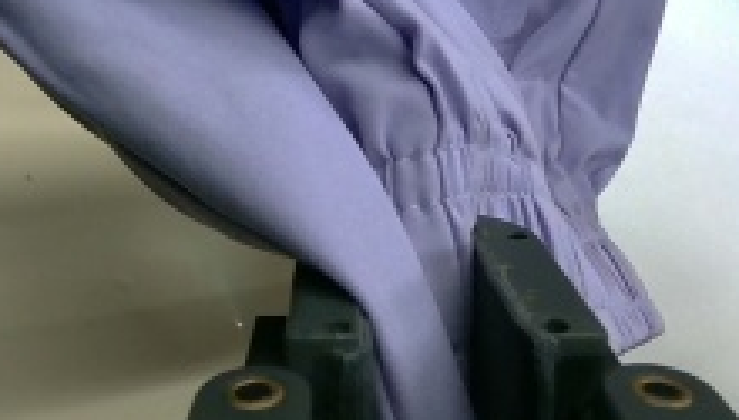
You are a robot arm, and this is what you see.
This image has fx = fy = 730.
Determine whether point 693,327 or point 250,35 is closer to the camera.
(A) point 250,35
(B) point 693,327
A
Camera distance of point 700,220?
(A) 516 millimetres
(B) 349 millimetres
A
Please determine how far apart point 700,220 and point 693,327 are.
(A) 98 millimetres
(B) 158 millimetres
A
What depth would a depth sensor at the camera report for point 361,391?
(A) 37 millimetres
(B) 77 millimetres
(C) 160 millimetres
B
Distance of point 189,173 from the lens?
(A) 51 millimetres
(B) 127 millimetres
(C) 81 millimetres
(D) 199 millimetres
C
Can you tell me which is farther away, point 82,75 or point 643,230?
(A) point 82,75
(B) point 643,230
B
What's the spatial distance between point 643,230 and point 250,35?
(A) 428 millimetres
(B) 740 millimetres
A
